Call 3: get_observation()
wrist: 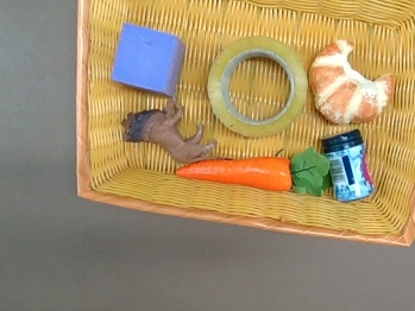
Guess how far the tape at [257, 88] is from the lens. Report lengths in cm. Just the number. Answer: 56
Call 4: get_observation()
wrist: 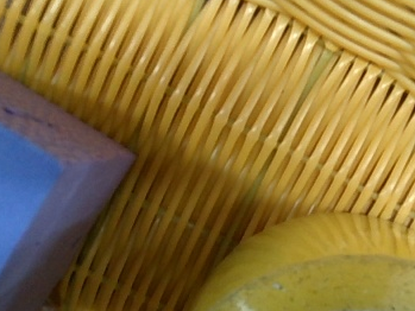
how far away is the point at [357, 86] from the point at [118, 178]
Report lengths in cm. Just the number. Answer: 8
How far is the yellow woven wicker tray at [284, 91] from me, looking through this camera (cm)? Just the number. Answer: 15
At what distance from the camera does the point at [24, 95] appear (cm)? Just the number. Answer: 15
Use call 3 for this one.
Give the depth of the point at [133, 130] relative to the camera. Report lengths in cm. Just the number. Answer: 57
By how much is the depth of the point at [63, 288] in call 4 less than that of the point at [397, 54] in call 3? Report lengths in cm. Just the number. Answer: 36
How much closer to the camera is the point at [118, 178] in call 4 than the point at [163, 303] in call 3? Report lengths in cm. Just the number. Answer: 45
